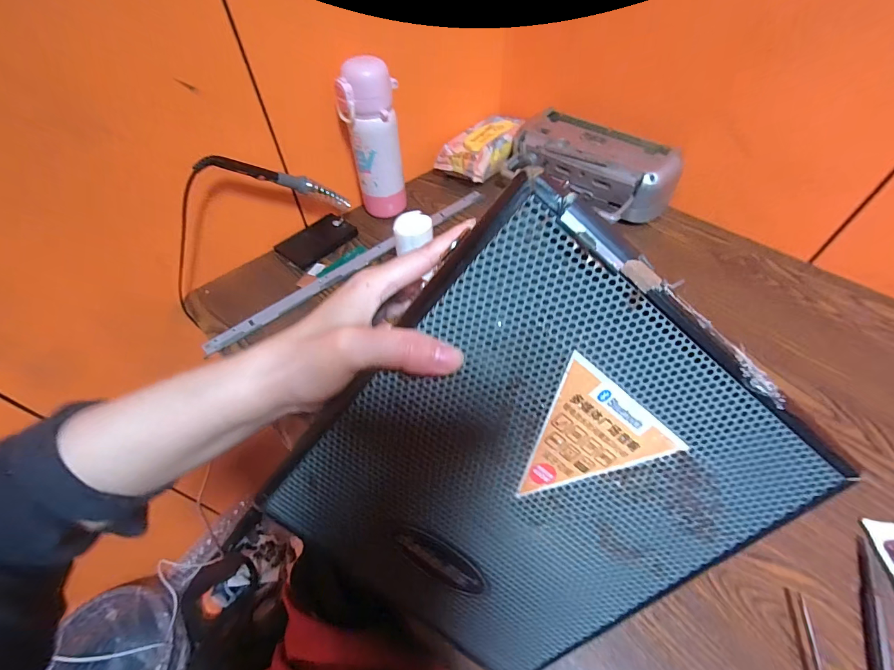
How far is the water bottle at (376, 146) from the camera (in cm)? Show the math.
Edge pixels: (363, 54), (377, 218)
Actual size parallel to the image plane ≈ 24.1 cm
Size in pixels = √((377 − 363)² + (218 − 54)²) = 165 px
Focal length ≈ 380 px
Depth = focal length × actual size / size in pixels = 380 × 24.1 / 165 = 55.5 cm
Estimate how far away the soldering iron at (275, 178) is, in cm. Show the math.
Edge pixels: (192, 165), (350, 202)
Actual size parallel to the image plane ≈ 21.5 cm
Size in pixels = √((350 − 192)² + (202 − 165)²) = 162 px
Depth = focal length × actual size / size in pixels = 380 × 21.5 / 162 = 50.4 cm
